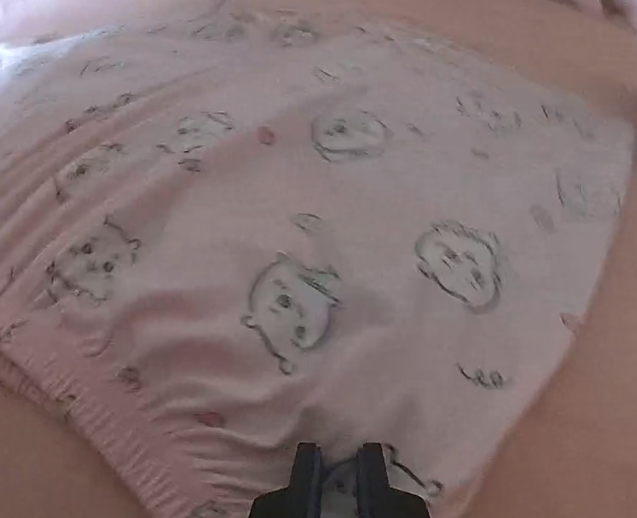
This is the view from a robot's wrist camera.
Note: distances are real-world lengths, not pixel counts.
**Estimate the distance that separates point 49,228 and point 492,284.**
Around 18.9 centimetres, point to point.

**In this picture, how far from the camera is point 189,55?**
It's 29.4 centimetres away.

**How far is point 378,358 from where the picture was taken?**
Somewhere near 13.9 centimetres.

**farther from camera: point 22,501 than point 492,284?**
no

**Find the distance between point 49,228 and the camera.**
17.1 centimetres, roughly.

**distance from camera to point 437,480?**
Depth: 11.4 centimetres.

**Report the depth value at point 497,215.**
Estimated at 19.4 centimetres.

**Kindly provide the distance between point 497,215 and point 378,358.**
Looks like 10.0 centimetres.

